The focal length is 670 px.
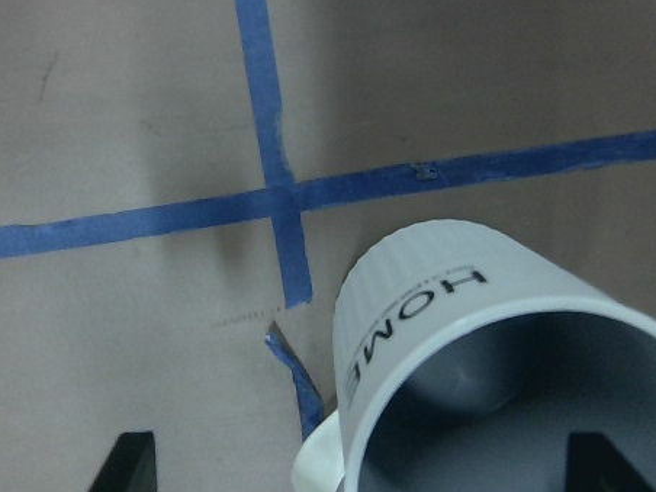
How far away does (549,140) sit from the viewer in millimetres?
225

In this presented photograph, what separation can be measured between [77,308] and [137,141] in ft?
0.201

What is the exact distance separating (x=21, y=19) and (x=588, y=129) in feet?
0.615

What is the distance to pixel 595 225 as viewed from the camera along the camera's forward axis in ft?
0.762

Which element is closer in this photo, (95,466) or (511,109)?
(511,109)

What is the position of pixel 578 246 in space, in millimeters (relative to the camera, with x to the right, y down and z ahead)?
(86, 0, 234)

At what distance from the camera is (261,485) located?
0.248 meters

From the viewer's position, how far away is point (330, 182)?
8.82 inches

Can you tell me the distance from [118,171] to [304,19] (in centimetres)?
7.9

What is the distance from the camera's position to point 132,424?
240mm

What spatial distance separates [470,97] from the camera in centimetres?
22.0

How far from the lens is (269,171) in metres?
0.222

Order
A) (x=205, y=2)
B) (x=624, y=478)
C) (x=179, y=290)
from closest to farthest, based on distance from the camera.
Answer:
(x=624, y=478) → (x=205, y=2) → (x=179, y=290)

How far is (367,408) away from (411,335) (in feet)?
0.061

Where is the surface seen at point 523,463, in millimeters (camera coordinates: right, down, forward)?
(61, 68, 216)

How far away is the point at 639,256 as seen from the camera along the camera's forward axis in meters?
0.236

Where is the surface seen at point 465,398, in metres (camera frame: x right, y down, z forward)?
(0.047, 0.052, 0.236)

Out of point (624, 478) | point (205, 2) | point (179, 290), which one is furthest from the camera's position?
point (179, 290)

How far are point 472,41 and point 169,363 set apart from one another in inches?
5.88

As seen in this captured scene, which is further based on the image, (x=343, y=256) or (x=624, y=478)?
(x=343, y=256)

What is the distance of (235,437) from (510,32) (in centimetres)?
16.7

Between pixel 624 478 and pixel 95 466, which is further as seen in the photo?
pixel 95 466

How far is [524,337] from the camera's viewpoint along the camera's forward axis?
0.754ft
